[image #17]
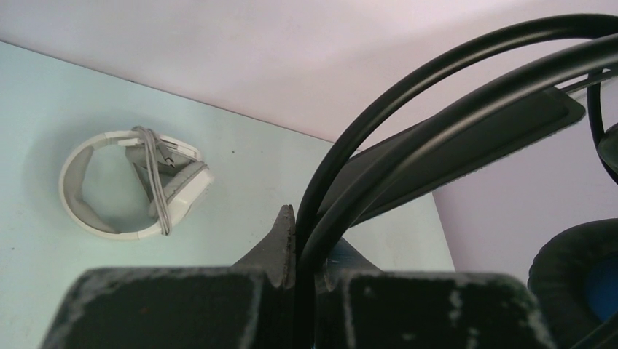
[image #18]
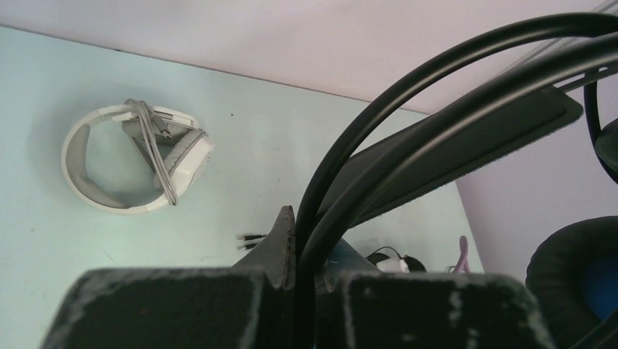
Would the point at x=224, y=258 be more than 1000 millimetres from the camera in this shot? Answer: No.
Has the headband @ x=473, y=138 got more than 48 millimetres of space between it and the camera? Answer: Yes.
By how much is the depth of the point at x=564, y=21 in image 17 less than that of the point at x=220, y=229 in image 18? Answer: 469 millimetres.
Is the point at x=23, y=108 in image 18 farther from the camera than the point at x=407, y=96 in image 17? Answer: Yes.
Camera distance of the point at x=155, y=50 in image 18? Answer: 605 millimetres.
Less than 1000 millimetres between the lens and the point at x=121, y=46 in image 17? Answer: Yes.
